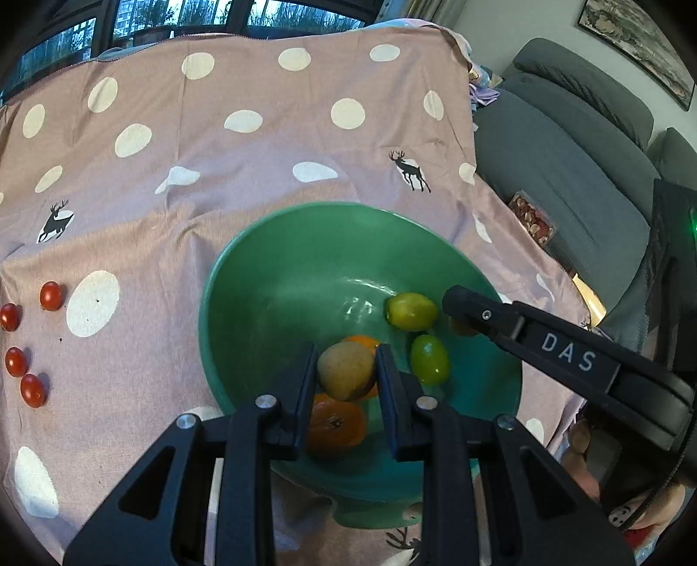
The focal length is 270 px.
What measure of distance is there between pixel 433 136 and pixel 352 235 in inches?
16.02

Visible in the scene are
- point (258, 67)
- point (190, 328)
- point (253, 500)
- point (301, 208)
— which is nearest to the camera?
point (253, 500)

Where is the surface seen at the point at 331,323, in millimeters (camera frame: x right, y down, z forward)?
(-15, 31, 217)

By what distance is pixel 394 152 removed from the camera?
18.21 inches

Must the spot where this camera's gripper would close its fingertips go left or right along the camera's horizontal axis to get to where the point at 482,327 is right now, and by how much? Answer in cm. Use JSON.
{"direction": "right", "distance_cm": 6.6}

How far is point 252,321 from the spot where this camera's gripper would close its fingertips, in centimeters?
8.9

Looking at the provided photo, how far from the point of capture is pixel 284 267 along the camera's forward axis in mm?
202

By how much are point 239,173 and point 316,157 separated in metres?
0.136

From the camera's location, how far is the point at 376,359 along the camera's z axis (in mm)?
107

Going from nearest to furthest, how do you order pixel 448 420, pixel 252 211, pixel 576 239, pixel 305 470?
pixel 448 420 → pixel 305 470 → pixel 252 211 → pixel 576 239

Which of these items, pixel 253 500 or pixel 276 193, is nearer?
pixel 253 500

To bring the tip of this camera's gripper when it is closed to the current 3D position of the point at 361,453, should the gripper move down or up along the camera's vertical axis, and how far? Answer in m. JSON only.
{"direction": "down", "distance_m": 0.076}

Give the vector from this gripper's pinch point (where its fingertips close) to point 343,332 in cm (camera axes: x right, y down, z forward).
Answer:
(-0.5, 0.4, 8.5)

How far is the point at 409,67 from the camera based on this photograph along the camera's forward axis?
412mm

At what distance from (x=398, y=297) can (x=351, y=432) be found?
124 mm

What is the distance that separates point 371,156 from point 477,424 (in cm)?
46.6

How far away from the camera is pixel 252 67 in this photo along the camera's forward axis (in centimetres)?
36.3

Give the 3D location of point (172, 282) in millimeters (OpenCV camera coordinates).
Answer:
(-140, -2, 178)

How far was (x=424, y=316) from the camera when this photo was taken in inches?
8.60

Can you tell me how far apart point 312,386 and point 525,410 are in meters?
0.268

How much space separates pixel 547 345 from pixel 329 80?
21.99 inches

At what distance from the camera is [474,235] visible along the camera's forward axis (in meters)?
0.406

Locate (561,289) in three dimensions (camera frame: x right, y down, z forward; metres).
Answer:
(0.451, 0.009, 0.440)

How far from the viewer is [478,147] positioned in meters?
0.537

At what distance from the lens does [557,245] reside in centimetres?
45.8

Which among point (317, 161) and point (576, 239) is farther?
point (576, 239)

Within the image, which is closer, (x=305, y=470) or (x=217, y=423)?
(x=217, y=423)
